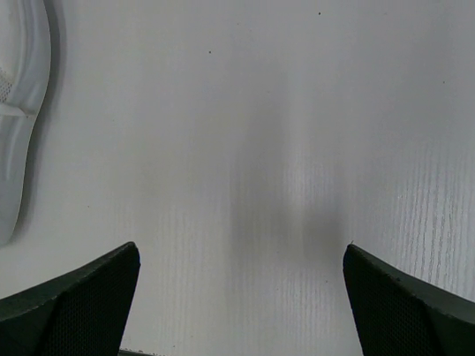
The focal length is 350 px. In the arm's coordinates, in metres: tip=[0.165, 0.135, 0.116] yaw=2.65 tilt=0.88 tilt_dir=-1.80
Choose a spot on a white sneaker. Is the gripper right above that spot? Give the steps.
White sneaker: pixel (6, 35)
Where the gripper would land: (285, 232)
Error right in the image ≈ -0.229 m
Error up in the image ≈ 0.157 m
Image right, in the arm's axes = (cos(yaw), sin(yaw)) = (cos(2.65), sin(2.65)) = (-0.882, 0.472)
Image up, in the arm's axes = (-sin(yaw), cos(yaw)) = (-0.472, -0.882)
Move = error right * image right + error up * image up = -0.229 * (-0.882, 0.472) + 0.157 * (-0.472, -0.882) = (0.128, -0.247) m
Target = tip + move = (0.165, 0.135) + (0.128, -0.247) = (0.293, -0.112) m
Distance to move = sqrt(0.128^2 + (-0.247)^2) = 0.278 m
Lined up (within 0.02 m)? 0.278 >= 0.02, so no
